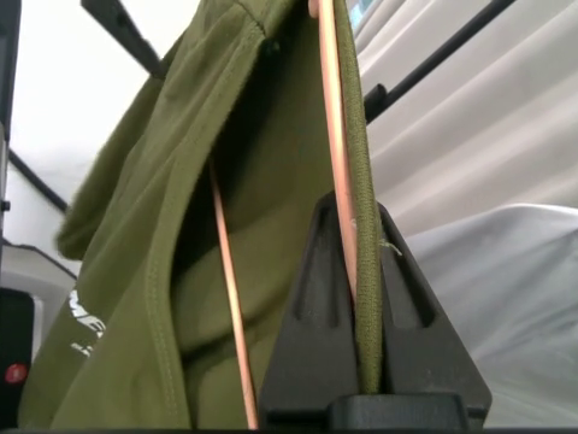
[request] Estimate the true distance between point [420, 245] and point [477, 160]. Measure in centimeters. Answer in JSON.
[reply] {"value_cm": 81.8}
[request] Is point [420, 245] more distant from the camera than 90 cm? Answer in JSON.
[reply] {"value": false}
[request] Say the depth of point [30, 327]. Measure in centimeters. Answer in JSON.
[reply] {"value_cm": 68.5}
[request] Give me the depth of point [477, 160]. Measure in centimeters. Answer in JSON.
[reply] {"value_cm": 117.0}
